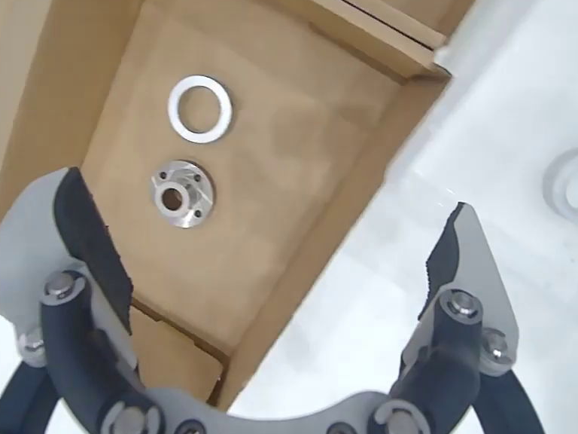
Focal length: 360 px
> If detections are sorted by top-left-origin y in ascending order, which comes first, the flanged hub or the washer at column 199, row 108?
the washer
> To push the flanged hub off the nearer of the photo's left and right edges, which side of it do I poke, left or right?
right
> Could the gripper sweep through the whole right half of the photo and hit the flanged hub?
no
